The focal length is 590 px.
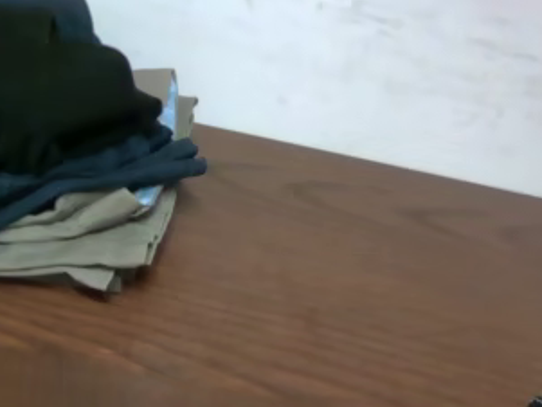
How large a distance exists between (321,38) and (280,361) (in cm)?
33.6

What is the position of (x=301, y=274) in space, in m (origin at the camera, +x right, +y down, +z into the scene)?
(0.022, 0.052, 0.425)

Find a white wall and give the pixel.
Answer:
(470, 26)

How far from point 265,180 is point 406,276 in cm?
15.4

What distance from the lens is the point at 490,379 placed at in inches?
14.75

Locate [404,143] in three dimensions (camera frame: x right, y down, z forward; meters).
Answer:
(0.137, -0.062, 0.615)

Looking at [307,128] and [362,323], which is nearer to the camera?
[362,323]

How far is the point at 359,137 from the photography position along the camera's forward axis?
2.014 feet

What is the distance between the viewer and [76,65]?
392 mm

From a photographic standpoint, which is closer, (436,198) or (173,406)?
(173,406)

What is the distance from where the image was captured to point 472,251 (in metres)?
0.51

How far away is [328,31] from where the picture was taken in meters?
0.56

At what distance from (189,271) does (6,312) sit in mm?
121

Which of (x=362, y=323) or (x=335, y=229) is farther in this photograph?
(x=335, y=229)

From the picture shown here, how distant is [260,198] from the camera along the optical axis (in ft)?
1.66

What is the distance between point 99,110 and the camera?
0.37 meters

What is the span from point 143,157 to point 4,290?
0.13 m

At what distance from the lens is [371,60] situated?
574 millimetres
